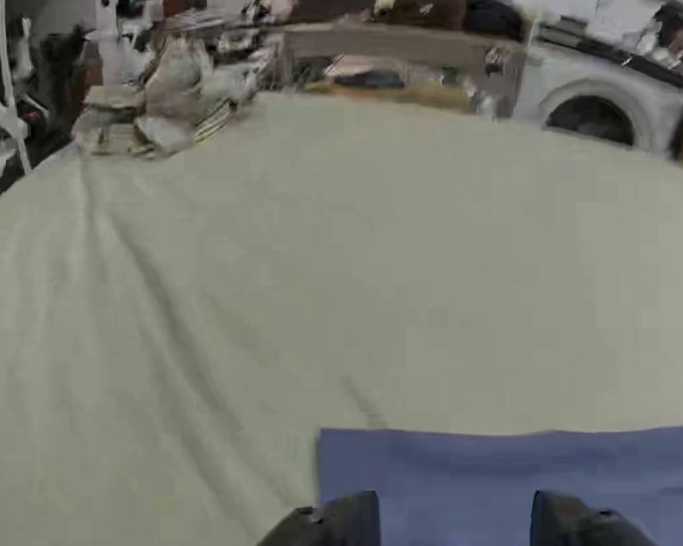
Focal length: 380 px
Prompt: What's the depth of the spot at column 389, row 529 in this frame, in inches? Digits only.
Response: 5.8

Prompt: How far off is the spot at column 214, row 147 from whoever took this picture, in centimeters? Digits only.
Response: 52.9

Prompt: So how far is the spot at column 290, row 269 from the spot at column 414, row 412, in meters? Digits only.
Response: 0.155

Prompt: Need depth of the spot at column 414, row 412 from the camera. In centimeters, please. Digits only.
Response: 19.9

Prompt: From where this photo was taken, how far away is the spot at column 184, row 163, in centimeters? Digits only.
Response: 48.5

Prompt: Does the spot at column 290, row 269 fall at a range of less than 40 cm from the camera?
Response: Yes

